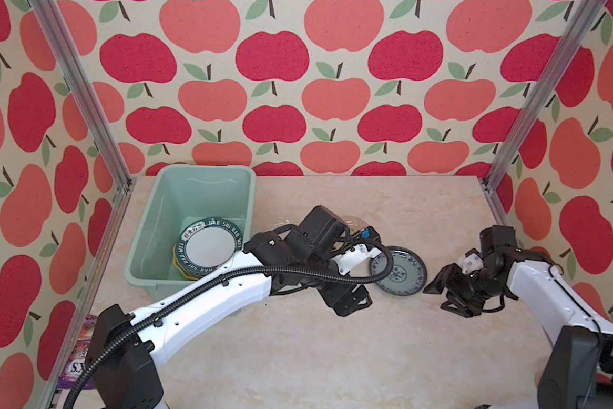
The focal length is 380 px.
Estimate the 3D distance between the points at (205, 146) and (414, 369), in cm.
83.0
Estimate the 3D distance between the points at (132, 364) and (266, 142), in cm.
85.5
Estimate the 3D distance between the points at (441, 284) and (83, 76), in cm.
99.5
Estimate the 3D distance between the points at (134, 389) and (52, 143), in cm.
71.5
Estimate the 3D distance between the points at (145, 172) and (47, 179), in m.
0.380
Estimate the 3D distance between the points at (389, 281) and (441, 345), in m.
0.189
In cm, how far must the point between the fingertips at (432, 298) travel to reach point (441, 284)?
10.2
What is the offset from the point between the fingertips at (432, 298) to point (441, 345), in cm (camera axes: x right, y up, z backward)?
2.7, -11.2, -1.6
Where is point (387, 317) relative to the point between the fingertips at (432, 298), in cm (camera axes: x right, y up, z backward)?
-8.5, -6.1, -6.7
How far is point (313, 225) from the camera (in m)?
0.590
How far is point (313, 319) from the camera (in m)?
0.942
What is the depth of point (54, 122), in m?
0.916
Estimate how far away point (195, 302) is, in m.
0.479
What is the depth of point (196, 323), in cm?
47.2
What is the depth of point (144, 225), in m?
0.880
